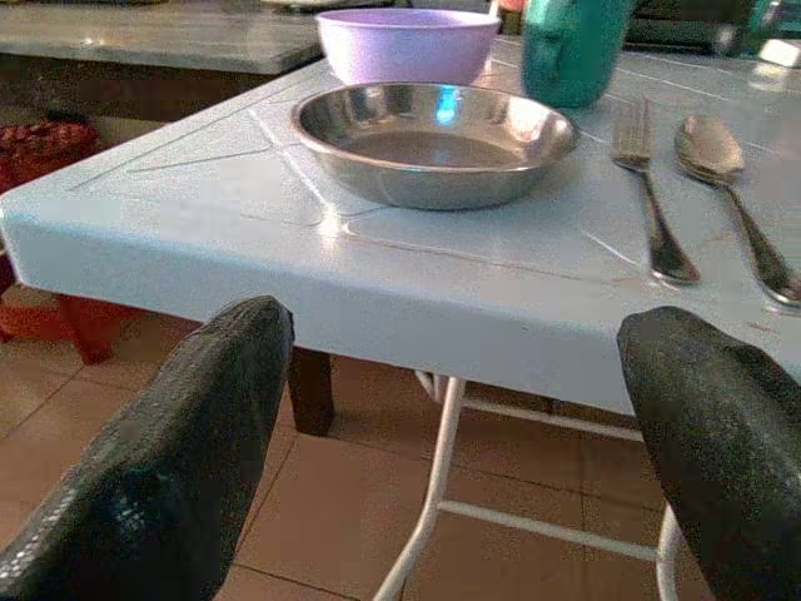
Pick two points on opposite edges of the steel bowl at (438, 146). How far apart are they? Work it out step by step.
Physical size ≈ 13.0 cm
Endpoints: (301, 138), (565, 154)
Size in pixels = √((565 − 301)² + (154 − 138)²) = 264 px
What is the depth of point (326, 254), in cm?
20.8
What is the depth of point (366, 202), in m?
0.254
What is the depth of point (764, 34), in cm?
65.6
